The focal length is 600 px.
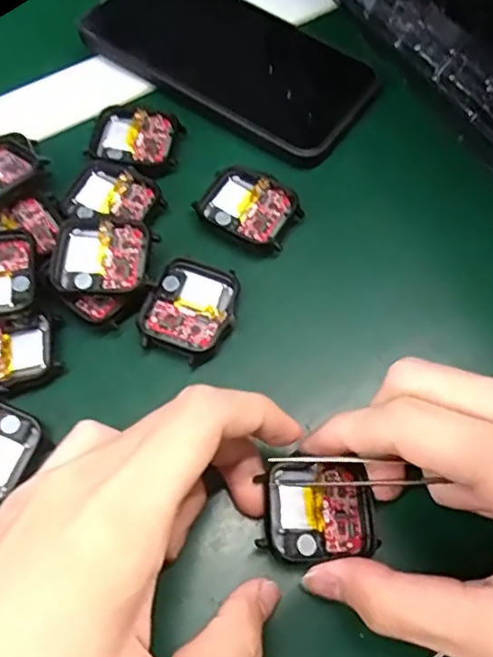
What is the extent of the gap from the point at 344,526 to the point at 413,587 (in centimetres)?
3.7

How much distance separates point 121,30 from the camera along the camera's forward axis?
347mm

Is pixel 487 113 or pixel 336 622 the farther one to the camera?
pixel 487 113

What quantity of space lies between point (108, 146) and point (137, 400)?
136 millimetres

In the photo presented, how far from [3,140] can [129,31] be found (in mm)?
109

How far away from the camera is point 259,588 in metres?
0.212

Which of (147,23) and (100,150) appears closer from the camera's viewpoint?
(100,150)

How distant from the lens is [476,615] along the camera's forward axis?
0.617 feet

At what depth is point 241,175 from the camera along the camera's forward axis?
30.0 cm

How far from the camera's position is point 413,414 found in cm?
19.5

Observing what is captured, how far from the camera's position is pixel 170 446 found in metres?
0.179

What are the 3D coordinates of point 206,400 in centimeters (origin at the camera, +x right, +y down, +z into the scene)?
(-1.3, 2.3, 18.9)

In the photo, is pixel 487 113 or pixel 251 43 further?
pixel 251 43

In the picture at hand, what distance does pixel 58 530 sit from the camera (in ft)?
0.555

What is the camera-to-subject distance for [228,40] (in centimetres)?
33.9

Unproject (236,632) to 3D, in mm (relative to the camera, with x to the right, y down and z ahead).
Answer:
(-3, 97, 191)

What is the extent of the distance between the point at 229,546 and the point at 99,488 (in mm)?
81

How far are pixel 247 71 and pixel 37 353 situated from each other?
0.642 ft

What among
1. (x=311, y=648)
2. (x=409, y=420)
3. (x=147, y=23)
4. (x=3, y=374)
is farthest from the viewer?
(x=147, y=23)

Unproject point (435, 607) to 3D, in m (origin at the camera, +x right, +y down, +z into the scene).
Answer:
(0.060, 0.089, 0.193)

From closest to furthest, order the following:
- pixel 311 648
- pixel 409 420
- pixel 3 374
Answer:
pixel 409 420
pixel 311 648
pixel 3 374

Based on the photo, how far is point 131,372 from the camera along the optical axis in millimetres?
265

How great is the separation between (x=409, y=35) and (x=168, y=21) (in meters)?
0.137
